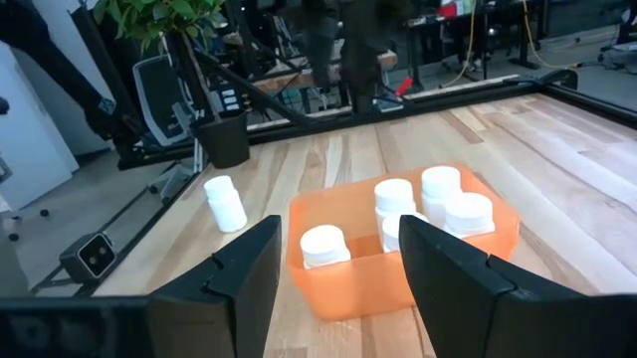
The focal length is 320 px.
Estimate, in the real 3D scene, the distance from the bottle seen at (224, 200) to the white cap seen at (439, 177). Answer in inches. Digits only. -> 10.8
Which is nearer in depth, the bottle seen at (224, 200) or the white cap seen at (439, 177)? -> white cap
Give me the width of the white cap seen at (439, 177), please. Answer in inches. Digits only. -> 1.2
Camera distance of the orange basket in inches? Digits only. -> 10.0
